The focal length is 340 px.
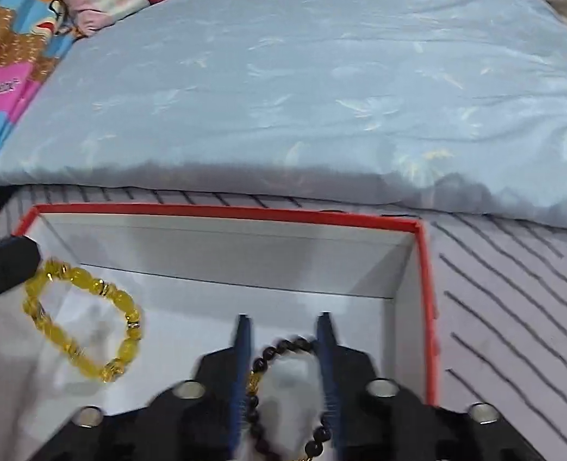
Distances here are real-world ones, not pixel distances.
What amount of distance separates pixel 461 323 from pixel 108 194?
0.933 feet

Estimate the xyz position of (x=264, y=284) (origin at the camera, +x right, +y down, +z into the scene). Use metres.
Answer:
(-0.011, 0.031, 0.193)

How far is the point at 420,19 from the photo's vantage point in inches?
16.73

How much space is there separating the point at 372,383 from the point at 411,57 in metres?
0.349

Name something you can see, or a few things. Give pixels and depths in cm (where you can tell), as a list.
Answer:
- yellow bead bracelet (85, 332)
- dark bead bracelet (281, 413)
- red box (426, 291): 11.9 cm
- striped mat (553, 340): 14.7 cm

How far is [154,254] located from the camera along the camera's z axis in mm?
189

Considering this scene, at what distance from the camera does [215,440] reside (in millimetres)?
64

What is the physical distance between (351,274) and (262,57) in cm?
27.2

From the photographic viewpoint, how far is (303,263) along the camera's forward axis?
0.170 m

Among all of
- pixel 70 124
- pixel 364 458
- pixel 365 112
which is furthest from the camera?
pixel 70 124

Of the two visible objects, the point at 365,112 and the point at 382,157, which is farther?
the point at 365,112

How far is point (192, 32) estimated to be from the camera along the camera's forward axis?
1.405ft

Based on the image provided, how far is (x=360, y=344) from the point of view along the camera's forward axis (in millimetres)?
168

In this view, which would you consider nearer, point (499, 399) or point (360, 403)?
point (360, 403)

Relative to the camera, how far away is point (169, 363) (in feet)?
0.557

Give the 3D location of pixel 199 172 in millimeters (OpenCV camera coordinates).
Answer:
(-58, -40, 226)

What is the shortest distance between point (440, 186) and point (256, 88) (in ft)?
0.594

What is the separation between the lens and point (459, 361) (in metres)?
0.152
